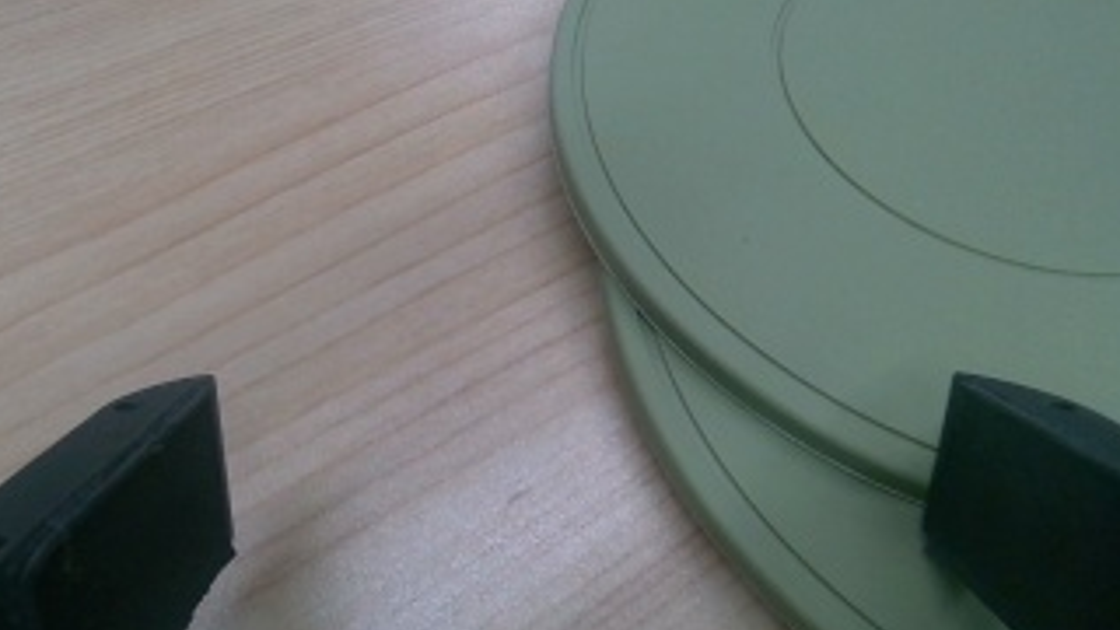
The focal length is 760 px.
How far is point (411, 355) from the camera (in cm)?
12.7
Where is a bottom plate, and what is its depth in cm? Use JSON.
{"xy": [817, 526], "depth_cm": 9.8}
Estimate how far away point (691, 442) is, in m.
0.110
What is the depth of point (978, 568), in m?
0.084
